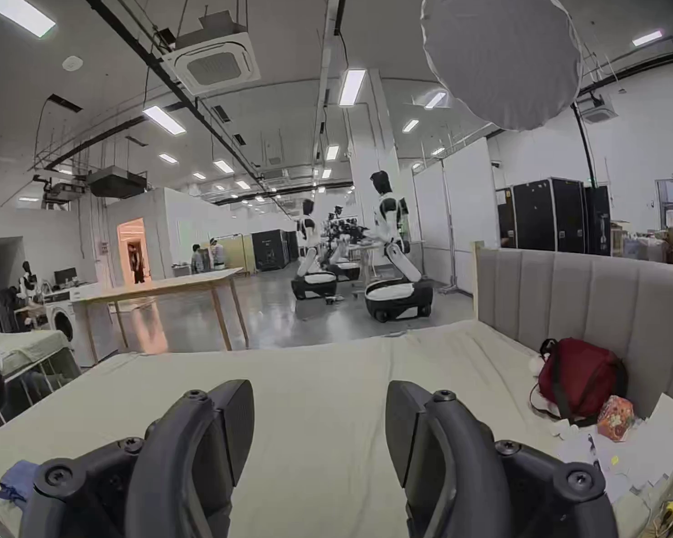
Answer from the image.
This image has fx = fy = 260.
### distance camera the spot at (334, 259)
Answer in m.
5.25 m.

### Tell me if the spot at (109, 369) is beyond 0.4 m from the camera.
Yes.

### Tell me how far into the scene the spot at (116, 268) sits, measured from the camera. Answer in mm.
5882 mm.

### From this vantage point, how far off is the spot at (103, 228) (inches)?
217 in.

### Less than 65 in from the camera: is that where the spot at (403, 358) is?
Yes.

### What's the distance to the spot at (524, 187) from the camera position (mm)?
3339 mm.

